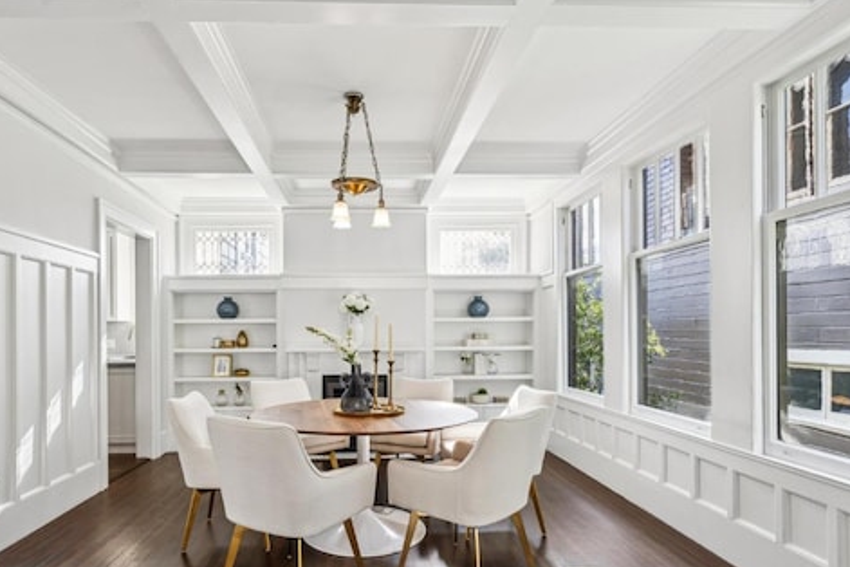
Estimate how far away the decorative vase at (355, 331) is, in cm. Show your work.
Edge pixels: (355, 315), (355, 349)
Physical size: about 36.7 cm
Apparent size = 349 - 315 = 34 px
Focal length: about 540 px
Depth = focal length * physical size / apparent size = 540 * 36.7 / 34 = 582.9 cm
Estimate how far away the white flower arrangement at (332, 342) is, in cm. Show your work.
Edge pixels: (311, 325), (358, 364)
Physical size: about 36.5 cm
Apparent size = sqrt((358 - 311)^2 + (364 - 325)^2) = 61 px
Depth = focal length * physical size / apparent size = 540 * 36.5 / 61 = 323.1 cm
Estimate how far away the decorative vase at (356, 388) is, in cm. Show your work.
Edge pixels: (356, 363), (356, 414)
Physical size: about 30.9 cm
Apparent size = 414 - 363 = 51 px
Depth = focal length * physical size / apparent size = 540 * 30.9 / 51 = 327.2 cm
